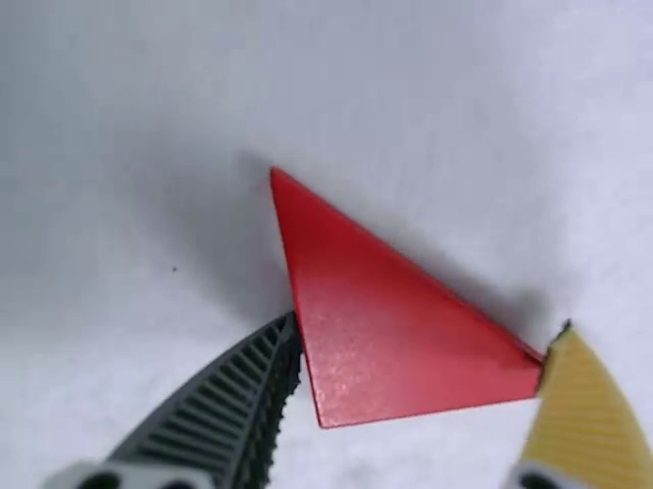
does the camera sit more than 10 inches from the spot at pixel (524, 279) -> Nope.
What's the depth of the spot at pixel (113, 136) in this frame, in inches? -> 3.9 inches.
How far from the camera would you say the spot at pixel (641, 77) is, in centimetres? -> 10.0 centimetres.
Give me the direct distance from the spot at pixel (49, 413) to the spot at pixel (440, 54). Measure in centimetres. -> 13.5 centimetres.
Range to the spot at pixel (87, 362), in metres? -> 0.121 metres.
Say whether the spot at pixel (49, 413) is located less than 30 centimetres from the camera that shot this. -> Yep.
